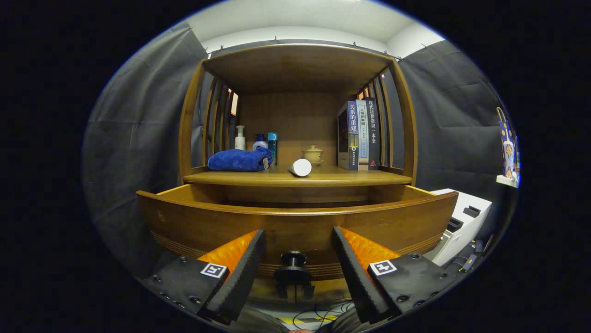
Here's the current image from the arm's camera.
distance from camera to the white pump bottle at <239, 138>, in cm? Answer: 65.5cm
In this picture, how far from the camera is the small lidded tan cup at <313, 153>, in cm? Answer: 60.0cm
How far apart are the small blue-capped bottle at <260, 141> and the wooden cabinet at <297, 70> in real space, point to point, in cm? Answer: 38.8cm
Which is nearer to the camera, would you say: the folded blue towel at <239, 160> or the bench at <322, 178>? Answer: The bench
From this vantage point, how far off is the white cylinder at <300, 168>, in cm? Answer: 35.1cm
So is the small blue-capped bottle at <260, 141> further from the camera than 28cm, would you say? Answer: Yes
